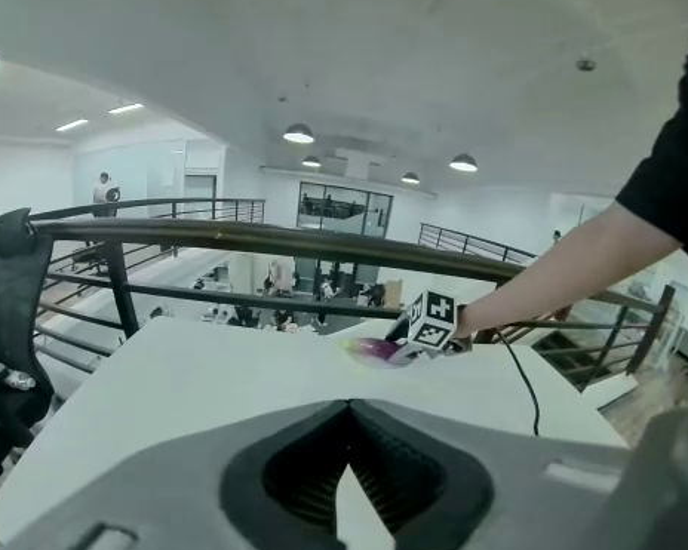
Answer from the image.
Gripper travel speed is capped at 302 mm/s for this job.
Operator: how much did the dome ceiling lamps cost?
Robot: Can't tell from a photo.
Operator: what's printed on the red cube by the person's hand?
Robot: The cube isn't red, it's white with black marker-style patterns on its faces.
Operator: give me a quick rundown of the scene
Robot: Wrist or gripper view over a pale tabletop next to a railing on an upper level. An arm reaches in from the right toward a shiny pink and yellow item on the table. Beyond the railing there's a big white indoor space with a cluttered lower floor, glass doors and hanging lamps.
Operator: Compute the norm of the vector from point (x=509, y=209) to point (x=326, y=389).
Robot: 526.3 centimetres
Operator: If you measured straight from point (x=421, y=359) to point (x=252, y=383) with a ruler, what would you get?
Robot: 38.9 centimetres
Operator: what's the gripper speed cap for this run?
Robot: 302 mm/s
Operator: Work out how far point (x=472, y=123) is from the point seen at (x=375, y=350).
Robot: 476.5 centimetres
